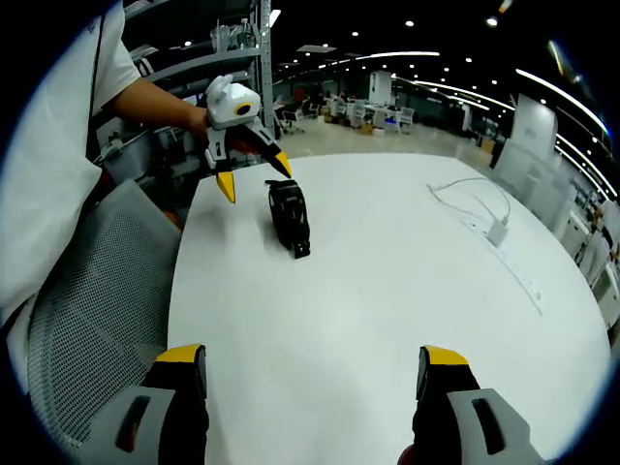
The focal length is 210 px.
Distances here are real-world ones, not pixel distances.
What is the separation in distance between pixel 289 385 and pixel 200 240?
271 mm

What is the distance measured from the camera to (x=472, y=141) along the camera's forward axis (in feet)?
11.787

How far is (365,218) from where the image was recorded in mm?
365

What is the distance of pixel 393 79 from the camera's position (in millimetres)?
3580

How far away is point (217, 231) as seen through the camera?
336mm

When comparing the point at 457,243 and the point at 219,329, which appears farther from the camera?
the point at 457,243

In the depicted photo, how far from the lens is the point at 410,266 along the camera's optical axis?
11.10 inches

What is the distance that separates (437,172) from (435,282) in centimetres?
50.8

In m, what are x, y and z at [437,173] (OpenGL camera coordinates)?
(0.425, 0.246, -0.575)

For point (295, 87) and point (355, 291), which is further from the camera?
point (295, 87)

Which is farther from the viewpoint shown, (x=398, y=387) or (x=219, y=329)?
(x=219, y=329)

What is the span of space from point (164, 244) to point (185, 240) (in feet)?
0.149

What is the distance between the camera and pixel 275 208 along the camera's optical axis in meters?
0.296

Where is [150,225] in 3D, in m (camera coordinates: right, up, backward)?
(-0.287, 0.037, -0.281)

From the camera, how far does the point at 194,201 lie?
0.427 meters

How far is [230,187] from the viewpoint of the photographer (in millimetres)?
290

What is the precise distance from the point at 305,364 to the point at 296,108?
14.063 feet
